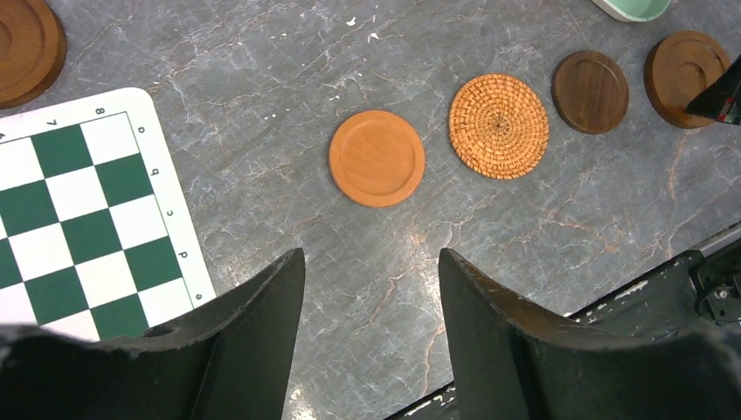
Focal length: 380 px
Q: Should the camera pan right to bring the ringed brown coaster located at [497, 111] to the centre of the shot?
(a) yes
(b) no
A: (a) yes
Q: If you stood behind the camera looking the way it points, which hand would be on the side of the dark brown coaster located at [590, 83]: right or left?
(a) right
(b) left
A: (a) right
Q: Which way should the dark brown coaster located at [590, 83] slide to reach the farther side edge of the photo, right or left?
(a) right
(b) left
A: (b) left
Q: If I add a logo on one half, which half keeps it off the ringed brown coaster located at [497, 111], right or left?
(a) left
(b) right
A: (a) left
